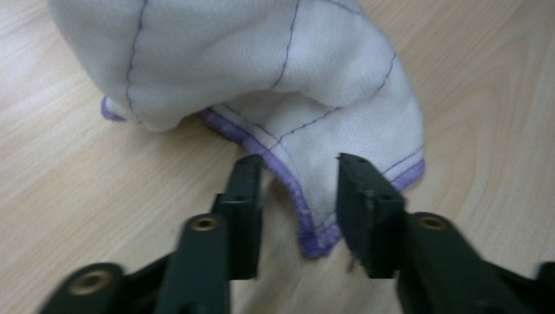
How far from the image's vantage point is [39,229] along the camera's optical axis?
4.27 inches

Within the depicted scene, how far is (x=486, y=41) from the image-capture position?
5.99 inches

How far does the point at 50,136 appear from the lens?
0.13 meters

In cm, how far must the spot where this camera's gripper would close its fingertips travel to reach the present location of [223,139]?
3.9

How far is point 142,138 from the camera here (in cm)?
12.8

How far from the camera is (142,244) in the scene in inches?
4.13

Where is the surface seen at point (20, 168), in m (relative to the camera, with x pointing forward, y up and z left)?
(0.122, -0.005, 0.112)

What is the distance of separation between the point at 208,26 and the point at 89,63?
0.04 metres

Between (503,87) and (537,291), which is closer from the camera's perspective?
(537,291)

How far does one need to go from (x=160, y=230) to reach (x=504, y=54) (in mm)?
187

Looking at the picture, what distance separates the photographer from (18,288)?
0.10 metres

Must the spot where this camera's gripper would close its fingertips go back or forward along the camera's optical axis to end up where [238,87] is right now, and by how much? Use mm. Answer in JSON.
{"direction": "back", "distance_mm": 17}

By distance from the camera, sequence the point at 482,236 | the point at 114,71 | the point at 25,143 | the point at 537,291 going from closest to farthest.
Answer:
the point at 537,291, the point at 114,71, the point at 482,236, the point at 25,143

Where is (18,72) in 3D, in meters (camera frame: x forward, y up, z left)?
(0.151, 0.045, 0.138)

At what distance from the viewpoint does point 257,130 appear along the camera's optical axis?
107 mm

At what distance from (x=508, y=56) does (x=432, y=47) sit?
0.125 feet

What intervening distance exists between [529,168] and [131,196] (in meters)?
0.16

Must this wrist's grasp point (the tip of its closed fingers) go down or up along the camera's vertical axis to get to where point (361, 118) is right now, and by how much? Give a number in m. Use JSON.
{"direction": "up", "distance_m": 0.022}

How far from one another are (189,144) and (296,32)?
66mm

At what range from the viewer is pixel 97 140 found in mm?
128

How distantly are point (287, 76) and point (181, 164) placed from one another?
59mm

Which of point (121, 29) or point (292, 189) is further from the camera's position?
point (292, 189)

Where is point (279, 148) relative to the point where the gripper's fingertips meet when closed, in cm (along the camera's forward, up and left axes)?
(-1.5, 1.1, 0.9)

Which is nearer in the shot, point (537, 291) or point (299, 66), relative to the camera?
point (537, 291)

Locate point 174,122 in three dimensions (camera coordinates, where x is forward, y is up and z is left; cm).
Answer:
(10.9, 1.3, 4.0)

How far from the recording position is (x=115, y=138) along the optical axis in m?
0.13

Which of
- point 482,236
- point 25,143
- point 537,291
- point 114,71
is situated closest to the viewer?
point 537,291
